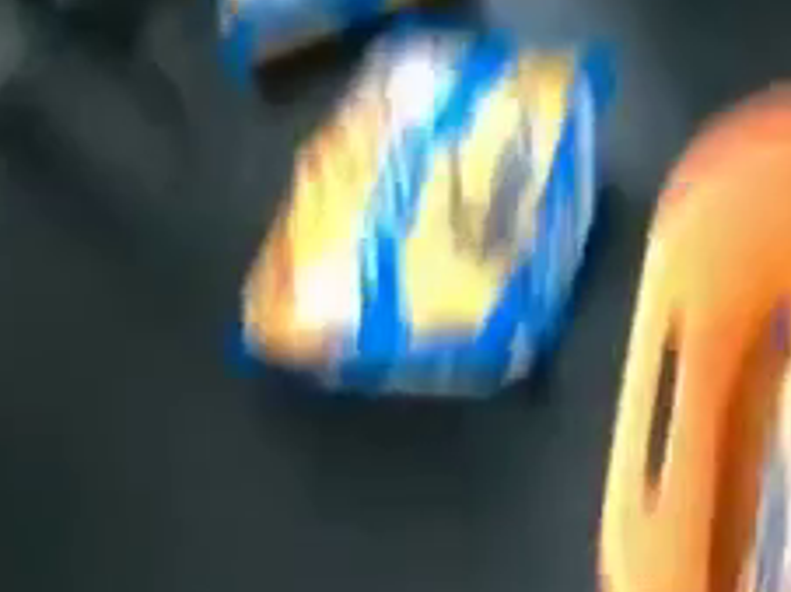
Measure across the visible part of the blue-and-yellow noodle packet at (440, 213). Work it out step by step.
Real size ≈ 10.6 cm
Endpoints: (294, 177), (583, 249)
Size in pixels = √((583 - 294)² + (249 - 177)²) = 298 px
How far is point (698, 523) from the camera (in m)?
0.290
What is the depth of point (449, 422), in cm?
38.6
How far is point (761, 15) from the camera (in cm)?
38.7
